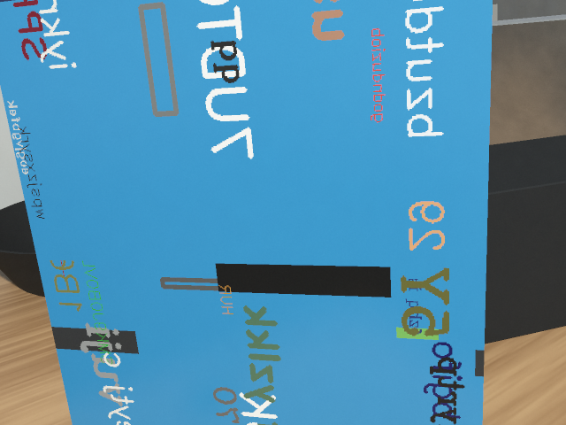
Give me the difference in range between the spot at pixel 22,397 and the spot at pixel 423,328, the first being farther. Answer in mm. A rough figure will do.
approx. 125 mm
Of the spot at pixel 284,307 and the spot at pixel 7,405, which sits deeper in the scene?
the spot at pixel 7,405
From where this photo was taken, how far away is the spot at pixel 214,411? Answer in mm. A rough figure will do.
approx. 211 mm
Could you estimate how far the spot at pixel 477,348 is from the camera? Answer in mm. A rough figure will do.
approx. 179 mm
